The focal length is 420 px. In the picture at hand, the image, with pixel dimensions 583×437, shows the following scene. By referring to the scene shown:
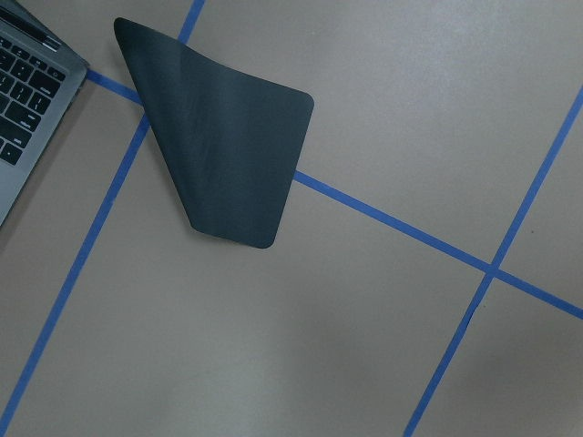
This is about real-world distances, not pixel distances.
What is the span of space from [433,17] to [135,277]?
40.4 cm

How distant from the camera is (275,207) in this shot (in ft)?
1.418

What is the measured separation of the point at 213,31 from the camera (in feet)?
1.368

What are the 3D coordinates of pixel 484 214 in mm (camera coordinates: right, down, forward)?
(206, -3, 449)

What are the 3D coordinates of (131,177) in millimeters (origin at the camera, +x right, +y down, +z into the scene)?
(-161, -40, 423)

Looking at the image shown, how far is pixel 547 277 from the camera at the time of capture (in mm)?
460

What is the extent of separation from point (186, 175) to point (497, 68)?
0.338 meters

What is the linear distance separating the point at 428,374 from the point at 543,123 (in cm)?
29.7

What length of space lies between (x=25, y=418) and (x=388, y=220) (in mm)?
432

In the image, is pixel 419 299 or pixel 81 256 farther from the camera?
pixel 419 299

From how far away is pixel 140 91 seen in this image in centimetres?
39.8

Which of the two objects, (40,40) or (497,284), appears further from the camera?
(497,284)

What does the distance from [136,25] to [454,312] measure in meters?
0.431

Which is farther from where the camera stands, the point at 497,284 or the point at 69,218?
the point at 497,284

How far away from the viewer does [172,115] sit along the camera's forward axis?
15.87 inches

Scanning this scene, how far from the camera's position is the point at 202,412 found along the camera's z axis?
0.447 m

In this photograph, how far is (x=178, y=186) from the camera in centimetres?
41.2

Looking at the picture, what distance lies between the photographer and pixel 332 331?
17.67 inches

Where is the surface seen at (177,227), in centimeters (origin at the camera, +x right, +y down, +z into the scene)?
(-11.7, 1.1, 43.0)

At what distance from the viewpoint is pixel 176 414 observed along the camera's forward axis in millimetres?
445

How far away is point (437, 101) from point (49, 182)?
1.318 ft
